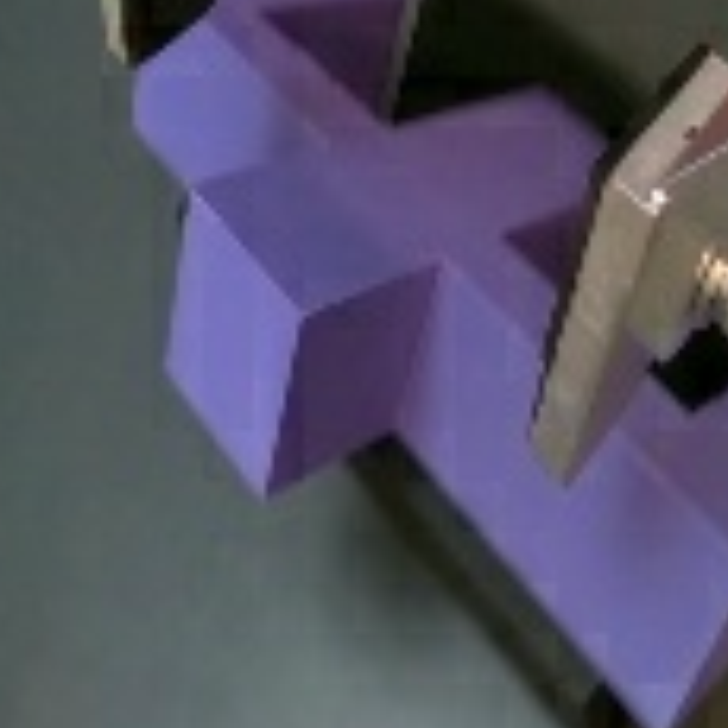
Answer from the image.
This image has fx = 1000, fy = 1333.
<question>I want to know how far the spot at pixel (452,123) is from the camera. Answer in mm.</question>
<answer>Its depth is about 211 millimetres.</answer>
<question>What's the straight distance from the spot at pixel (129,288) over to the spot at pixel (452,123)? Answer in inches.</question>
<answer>Looks like 5 inches.</answer>
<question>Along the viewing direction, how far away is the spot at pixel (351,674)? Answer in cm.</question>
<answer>Approximately 23 centimetres.</answer>
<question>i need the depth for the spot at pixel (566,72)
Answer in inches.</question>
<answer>Maybe 9 inches.</answer>
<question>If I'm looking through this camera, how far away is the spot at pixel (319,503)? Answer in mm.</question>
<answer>247 millimetres.</answer>
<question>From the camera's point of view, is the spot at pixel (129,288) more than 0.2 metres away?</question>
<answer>yes</answer>
